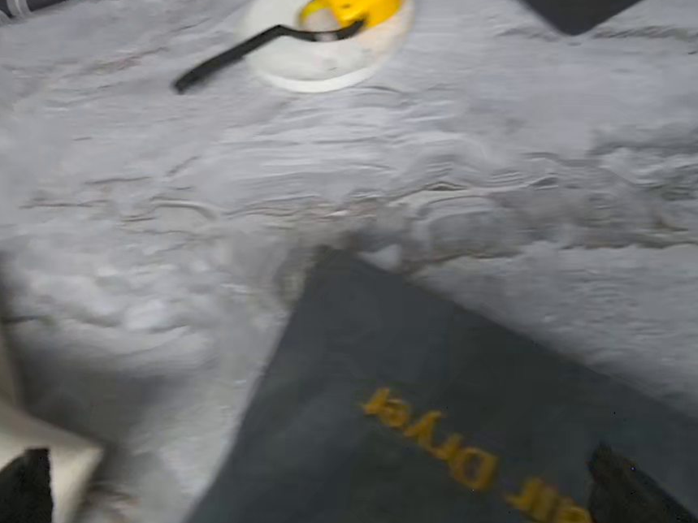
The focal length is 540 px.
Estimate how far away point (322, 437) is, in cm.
19.6
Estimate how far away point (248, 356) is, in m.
0.28
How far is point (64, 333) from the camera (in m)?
0.31
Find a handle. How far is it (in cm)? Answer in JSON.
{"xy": [271, 33], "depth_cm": 39.0}
